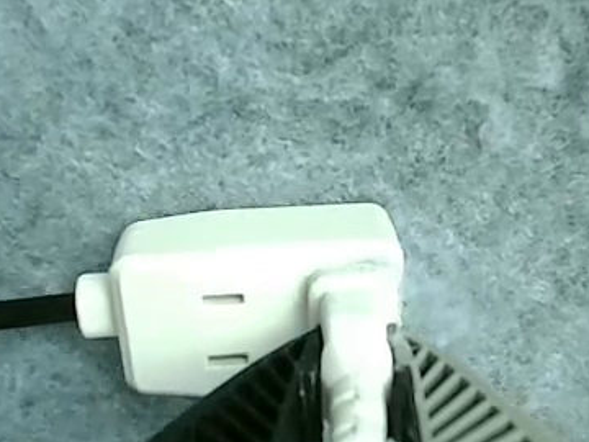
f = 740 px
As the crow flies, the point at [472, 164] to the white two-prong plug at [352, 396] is 2.0 inches.
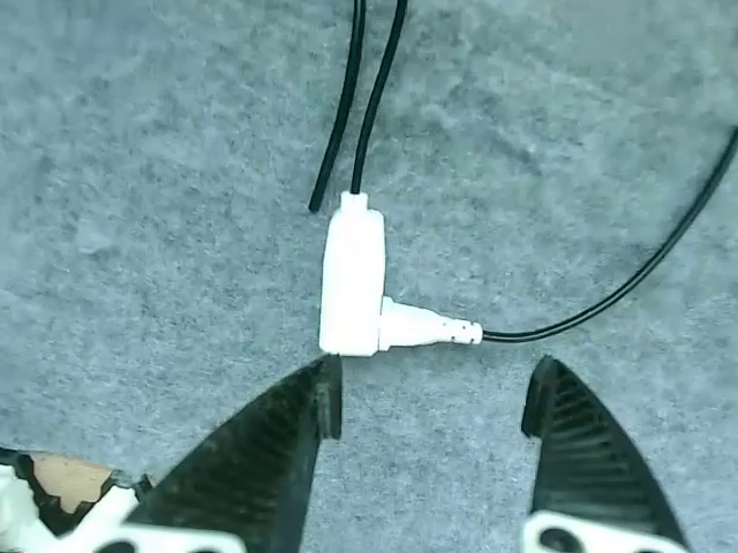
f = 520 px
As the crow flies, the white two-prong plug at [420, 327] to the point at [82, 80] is 6.0 inches.
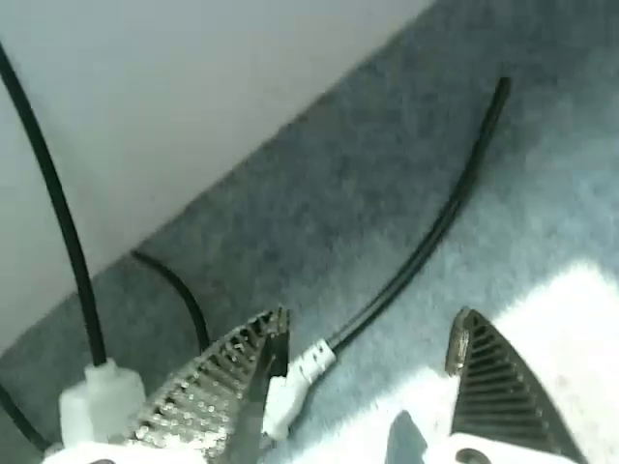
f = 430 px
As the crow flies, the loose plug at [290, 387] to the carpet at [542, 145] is 5.5 inches.
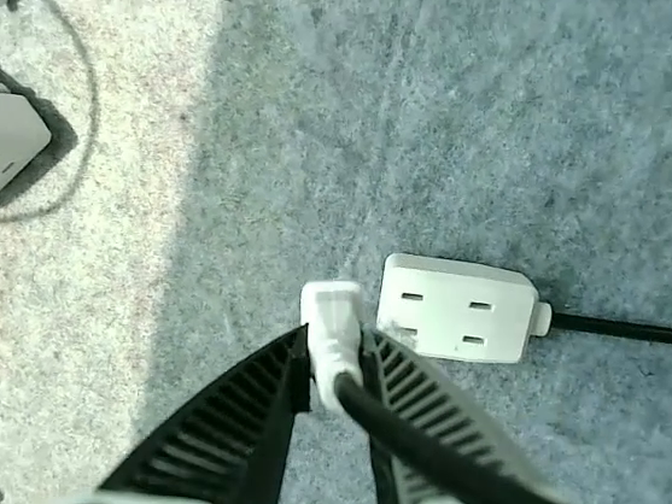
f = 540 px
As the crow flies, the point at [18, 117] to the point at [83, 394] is 4.5 inches.
